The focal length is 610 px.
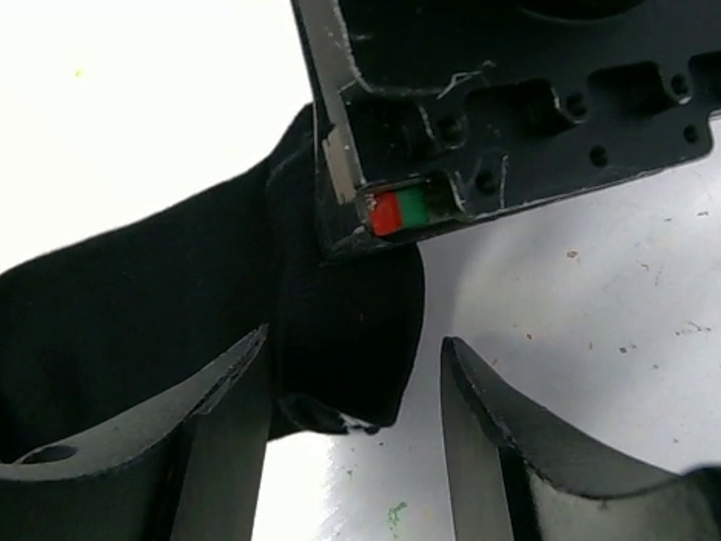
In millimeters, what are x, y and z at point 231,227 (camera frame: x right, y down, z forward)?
(-41, -14, 195)

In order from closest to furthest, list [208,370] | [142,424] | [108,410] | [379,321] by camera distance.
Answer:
[142,424], [208,370], [379,321], [108,410]

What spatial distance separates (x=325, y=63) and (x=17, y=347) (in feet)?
0.552

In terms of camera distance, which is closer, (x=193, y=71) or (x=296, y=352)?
(x=296, y=352)

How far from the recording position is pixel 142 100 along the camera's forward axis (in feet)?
0.695

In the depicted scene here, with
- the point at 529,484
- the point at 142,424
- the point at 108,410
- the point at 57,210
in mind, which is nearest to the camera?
the point at 529,484

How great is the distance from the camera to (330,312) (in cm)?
14.5

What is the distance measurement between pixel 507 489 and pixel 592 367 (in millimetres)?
118

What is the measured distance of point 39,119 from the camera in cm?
21.8

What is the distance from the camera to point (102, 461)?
0.072 metres

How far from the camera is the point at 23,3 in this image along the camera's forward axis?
226mm

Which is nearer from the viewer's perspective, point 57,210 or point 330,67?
point 330,67

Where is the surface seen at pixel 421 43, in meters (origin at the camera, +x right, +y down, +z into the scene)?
(0.007, -0.026, 0.070)

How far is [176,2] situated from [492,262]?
0.144 metres

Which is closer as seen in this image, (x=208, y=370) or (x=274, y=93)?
(x=208, y=370)

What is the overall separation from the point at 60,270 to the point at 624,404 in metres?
0.182

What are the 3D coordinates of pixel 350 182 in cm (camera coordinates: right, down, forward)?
(-0.1, -1.1, 7.6)

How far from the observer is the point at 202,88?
20.9 centimetres

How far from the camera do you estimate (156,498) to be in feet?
0.241

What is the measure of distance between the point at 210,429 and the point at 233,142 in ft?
0.426

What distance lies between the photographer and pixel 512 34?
0.247 feet

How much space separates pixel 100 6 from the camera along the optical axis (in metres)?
0.220
